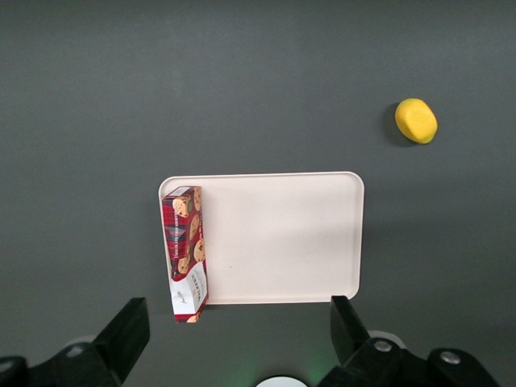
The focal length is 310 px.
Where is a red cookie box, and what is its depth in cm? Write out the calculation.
Pixel: (181, 205)
Edges: (180, 187), (190, 322)
Apparent span = sqrt((190 - 180)^2 + (322 - 187)^2) = 135 px
Physical span: about 24.2 cm
Distance from the camera = focal length * physical span / apparent span = 310 * 24.2 / 135 = 55.6 cm
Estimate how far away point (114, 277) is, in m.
0.63
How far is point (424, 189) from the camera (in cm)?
57.0
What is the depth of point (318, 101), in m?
0.54
